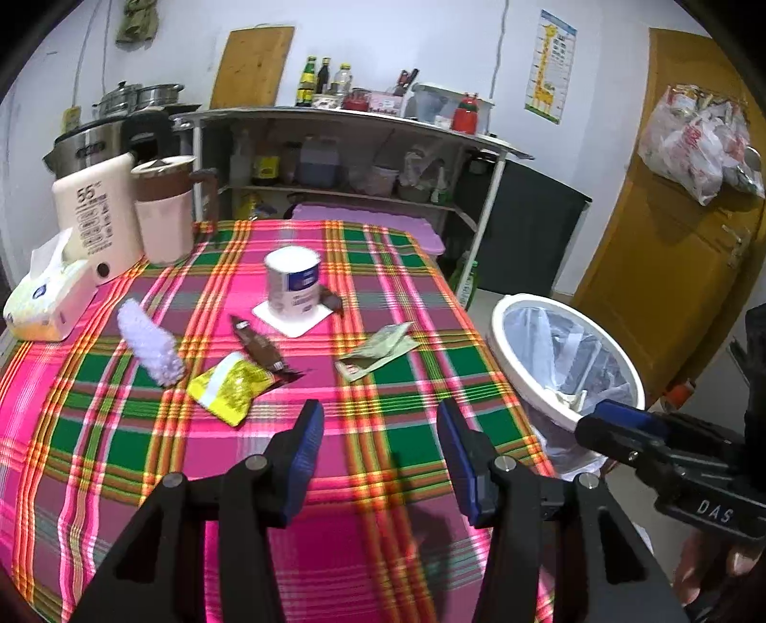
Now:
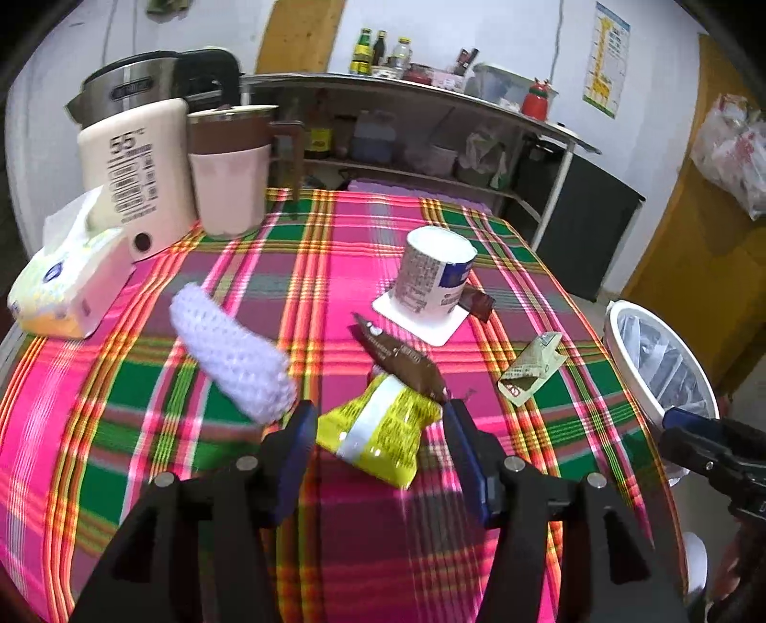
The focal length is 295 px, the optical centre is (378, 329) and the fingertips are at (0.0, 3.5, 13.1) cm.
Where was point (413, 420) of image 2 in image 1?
[242, 379]
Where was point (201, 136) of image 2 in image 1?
[141, 188]
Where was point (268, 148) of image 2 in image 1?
[191, 192]
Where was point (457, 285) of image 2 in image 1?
[302, 288]
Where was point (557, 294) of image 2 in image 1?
[436, 292]
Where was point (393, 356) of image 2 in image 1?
[250, 342]
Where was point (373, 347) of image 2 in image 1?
[240, 338]
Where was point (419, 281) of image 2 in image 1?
[275, 288]
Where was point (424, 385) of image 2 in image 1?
[266, 362]
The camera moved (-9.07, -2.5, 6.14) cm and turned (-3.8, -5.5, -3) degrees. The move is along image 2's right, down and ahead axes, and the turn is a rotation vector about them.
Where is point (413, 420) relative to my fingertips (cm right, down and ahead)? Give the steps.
Match in image 1: (242, 379)
Lens distortion: too large to triangulate
Estimated depth ≈ 13.3 cm
Right of the camera = (x − centre x) × depth / focal length = (413 − 378) × 13.3 / 295 = 1.6 cm
Down from the camera = (y − centre y) × depth / focal length = (420 − 329) × 13.3 / 295 = 4.1 cm
From the fingertips = (right, down, depth) − fingertips = (1.6, 4.1, 13.3) − (0.0, 3.5, 13.1) = (1.6, 0.6, 0.2) cm
Between the fingers? yes
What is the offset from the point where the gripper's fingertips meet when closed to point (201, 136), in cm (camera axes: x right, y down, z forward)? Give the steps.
Match in image 1: (141, 188)
Lens distortion: too large to triangulate
Estimated depth ≈ 18.6 cm
Right of the camera ≈ -15.8 cm
Down from the camera ≈ -17.2 cm
From the fingertips = (right, down, depth) − fingertips = (-15.8, -17.2, 18.6) − (0.0, 3.5, 13.1) = (-15.8, -20.7, 5.5) cm
Between the fingers? no
